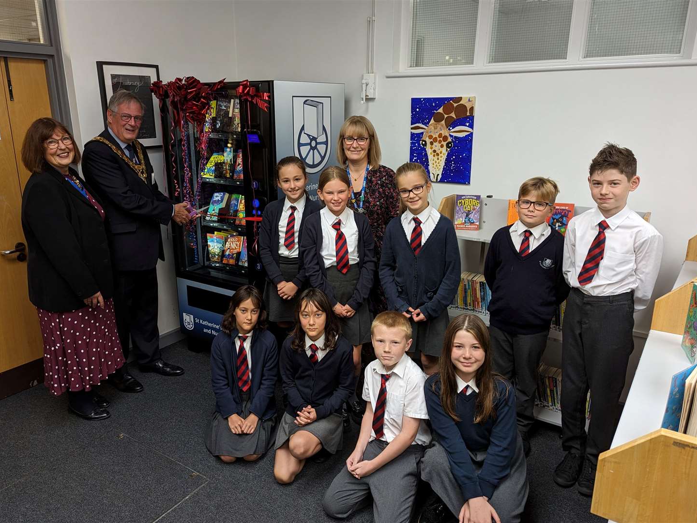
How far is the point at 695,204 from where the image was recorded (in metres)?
2.63

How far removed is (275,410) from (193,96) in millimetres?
1987

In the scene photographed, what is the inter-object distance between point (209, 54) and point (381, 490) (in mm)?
3263

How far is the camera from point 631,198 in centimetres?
278

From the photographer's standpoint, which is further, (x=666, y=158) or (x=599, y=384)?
(x=666, y=158)

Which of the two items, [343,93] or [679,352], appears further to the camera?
[343,93]

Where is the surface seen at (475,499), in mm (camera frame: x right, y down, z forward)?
(496, 928, 1964)

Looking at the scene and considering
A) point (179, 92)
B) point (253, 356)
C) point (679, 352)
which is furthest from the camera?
point (179, 92)

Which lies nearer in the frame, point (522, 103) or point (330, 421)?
point (330, 421)

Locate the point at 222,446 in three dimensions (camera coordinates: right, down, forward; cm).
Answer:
(-62, 92, 248)

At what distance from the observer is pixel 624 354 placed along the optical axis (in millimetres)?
2202

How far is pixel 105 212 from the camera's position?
2.91 meters

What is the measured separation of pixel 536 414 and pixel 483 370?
1.03 meters

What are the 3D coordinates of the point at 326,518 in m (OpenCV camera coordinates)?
(-0.09, 1.10, 2.15)

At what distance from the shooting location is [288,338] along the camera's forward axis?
8.35 ft

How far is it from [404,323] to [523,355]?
2.43 ft

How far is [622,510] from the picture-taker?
4.04 ft

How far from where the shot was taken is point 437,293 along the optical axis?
2.53 meters

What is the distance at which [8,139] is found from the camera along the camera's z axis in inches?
113

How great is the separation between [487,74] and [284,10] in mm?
1629

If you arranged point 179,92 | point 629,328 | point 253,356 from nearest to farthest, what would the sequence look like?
1. point 629,328
2. point 253,356
3. point 179,92

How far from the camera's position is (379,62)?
340 centimetres

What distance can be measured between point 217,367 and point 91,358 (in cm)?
77
